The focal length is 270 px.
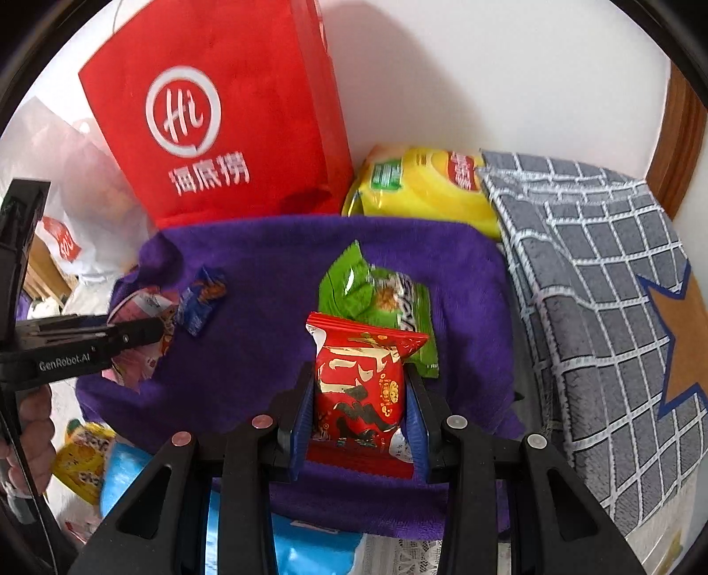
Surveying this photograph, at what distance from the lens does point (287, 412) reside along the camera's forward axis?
0.259ft

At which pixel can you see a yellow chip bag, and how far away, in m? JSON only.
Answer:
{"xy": [425, 186], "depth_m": 0.218}

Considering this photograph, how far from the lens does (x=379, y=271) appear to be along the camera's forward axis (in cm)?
16.4

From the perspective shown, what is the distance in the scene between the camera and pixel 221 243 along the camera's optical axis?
0.794ft

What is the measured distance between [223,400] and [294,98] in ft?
0.692

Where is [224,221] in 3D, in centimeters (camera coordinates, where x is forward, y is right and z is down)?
(23.3, -13.1, -7.7)

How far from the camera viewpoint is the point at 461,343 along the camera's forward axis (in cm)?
15.5

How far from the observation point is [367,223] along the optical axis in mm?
211

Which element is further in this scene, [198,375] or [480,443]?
[198,375]

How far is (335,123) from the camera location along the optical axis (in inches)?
8.04

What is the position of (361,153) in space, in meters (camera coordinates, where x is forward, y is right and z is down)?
(0.285, 0.002, -0.172)

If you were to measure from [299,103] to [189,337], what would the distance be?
19.9 cm

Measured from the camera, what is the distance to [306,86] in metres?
0.132

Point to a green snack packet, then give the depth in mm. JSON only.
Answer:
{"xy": [376, 301], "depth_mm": 151}

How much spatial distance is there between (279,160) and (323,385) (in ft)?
0.551

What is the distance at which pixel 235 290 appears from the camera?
0.725ft

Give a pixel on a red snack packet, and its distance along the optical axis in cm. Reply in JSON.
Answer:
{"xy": [361, 385], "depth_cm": 9.7}

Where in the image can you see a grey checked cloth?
(598, 288)

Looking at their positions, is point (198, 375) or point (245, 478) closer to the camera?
point (245, 478)

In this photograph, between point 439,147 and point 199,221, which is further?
point 439,147

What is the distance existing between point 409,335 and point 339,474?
92mm
